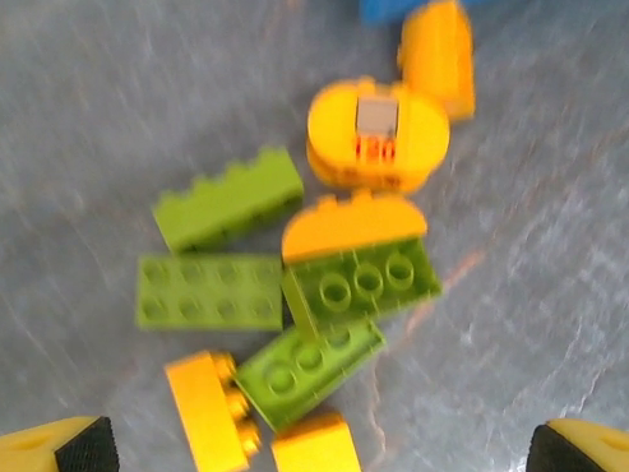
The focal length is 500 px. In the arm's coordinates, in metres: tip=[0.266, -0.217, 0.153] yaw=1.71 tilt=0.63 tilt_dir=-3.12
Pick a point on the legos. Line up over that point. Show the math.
Legos: pixel (336, 294)
Going straight down, the gripper lands at: (301, 386)
Gap right in the picture ≈ 0.014 m
Gap up in the picture ≈ 0.039 m
Picture right, in the arm's axes = (cos(yaw), sin(yaw)) = (cos(1.71), sin(1.71)) = (-0.139, 0.990)
Picture up, in the arm's axes = (-sin(yaw), cos(yaw)) = (-0.990, -0.139)
Move = gap right * picture right + gap up * picture up = 0.014 * (-0.139, 0.990) + 0.039 * (-0.990, -0.139) = (-0.041, 0.008) m
Goal = tip + move = (0.266, -0.217) + (-0.041, 0.008) = (0.225, -0.209) m
Length of the move = sqrt((-0.041)^2 + 0.008^2) = 0.042 m
Already lined up (within 0.02 m)? 0.042 >= 0.02, so no
